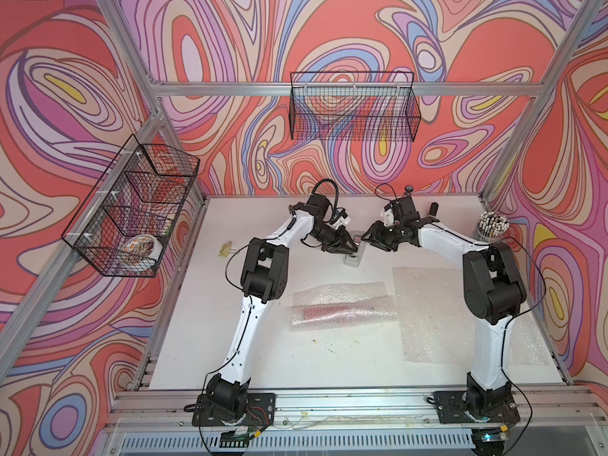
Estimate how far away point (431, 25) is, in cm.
81.2
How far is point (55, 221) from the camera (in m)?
0.610
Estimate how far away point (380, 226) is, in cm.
90.9
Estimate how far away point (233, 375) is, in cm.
65.6
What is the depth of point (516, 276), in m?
0.562
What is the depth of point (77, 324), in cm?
66.3
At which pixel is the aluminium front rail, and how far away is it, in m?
(401, 424), 0.734 m
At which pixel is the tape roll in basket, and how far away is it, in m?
(139, 245), 0.736 m
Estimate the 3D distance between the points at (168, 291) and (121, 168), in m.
0.445
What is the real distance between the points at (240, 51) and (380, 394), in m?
1.019
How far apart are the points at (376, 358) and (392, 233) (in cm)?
35.4
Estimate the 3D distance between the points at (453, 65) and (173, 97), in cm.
86.7
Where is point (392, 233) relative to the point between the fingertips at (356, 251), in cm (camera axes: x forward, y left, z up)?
-12.6, -9.4, 6.2
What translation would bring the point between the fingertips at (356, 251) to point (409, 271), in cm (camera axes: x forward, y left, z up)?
0.5, -17.9, -6.7
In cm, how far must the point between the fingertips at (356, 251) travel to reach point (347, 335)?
26.7
